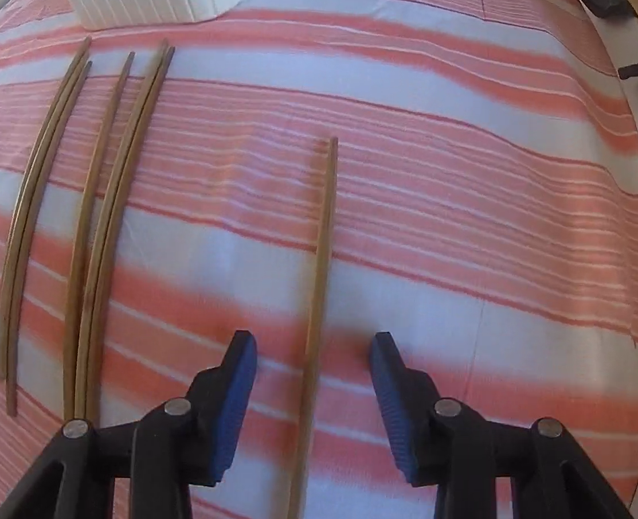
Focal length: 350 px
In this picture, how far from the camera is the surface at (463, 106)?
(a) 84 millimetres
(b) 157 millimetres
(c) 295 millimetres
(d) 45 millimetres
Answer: b
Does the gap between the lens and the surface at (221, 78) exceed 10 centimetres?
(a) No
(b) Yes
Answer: b
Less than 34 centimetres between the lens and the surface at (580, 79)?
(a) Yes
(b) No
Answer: a
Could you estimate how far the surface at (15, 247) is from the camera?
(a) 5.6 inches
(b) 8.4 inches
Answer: a
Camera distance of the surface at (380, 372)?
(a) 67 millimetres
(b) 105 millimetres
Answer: b
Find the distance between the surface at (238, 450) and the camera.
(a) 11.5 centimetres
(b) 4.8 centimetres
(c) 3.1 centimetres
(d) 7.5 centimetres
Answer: a
